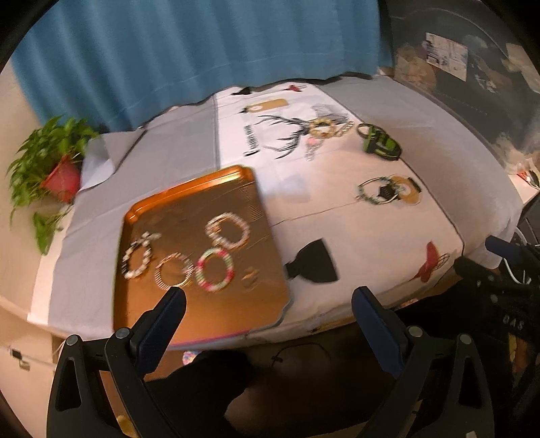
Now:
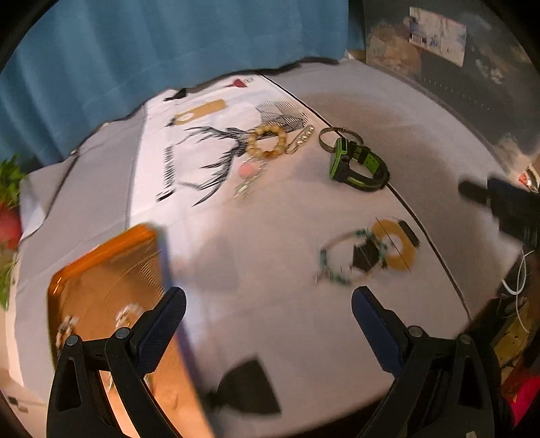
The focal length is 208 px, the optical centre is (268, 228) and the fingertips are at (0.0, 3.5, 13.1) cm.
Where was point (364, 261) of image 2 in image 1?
[386, 194]
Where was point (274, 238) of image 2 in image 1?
[331, 178]
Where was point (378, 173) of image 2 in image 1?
[395, 149]
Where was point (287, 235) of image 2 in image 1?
[338, 177]
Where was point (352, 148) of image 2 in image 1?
[378, 134]
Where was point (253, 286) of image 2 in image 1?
[319, 200]
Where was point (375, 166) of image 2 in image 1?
[393, 146]
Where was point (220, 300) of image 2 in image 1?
[297, 207]
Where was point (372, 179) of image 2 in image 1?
[391, 152]
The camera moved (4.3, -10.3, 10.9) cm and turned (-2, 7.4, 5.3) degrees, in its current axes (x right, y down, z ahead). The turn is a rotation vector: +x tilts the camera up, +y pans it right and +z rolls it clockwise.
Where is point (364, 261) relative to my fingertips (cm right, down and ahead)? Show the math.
In image 1: (386, 194)
Lens distortion: too large to triangulate
Depth ≈ 17.2 cm
Right of the camera ≈ 8.7 cm
Down from the camera ≈ 2.9 cm
Offset = (right, down, depth) − fingertips = (8.7, 2.9, 17.2) − (0.0, 3.5, 13.1) = (8.7, -0.6, 4.1) cm
Between the fingers? no
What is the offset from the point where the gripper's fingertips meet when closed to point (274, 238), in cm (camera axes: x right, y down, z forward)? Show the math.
In image 1: (331, 178)
Lens distortion: too large to triangulate
Depth ≈ 19.4 cm
Right of the camera = (x − centre x) × depth / focal length = (274 − 268) × 19.4 / 208 = 0.6 cm
Down from the camera = (y − centre y) × depth / focal length = (238 − 228) × 19.4 / 208 = 0.9 cm
Offset = (right, down, depth) − fingertips = (0.6, 0.9, 19.4) − (0.0, 3.5, 13.1) = (0.6, -2.6, 6.3) cm
Between the fingers? no
